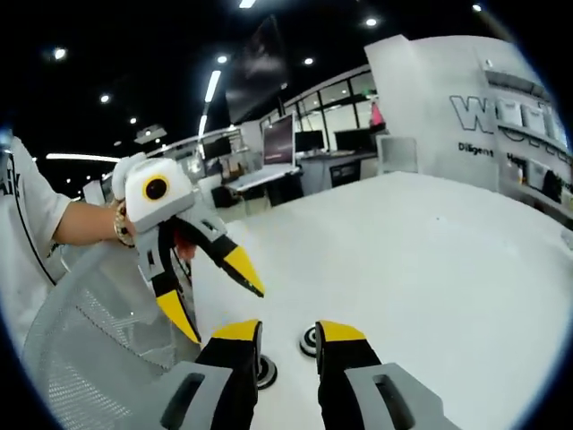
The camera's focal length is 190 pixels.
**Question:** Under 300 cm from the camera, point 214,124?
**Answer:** No

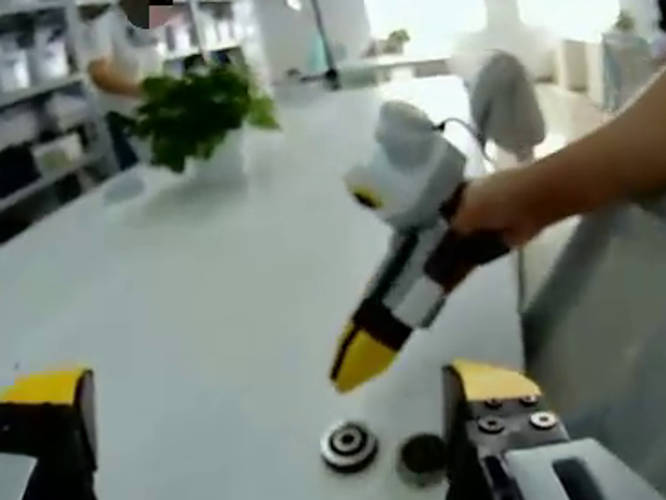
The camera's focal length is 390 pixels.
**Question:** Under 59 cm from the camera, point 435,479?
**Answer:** Yes

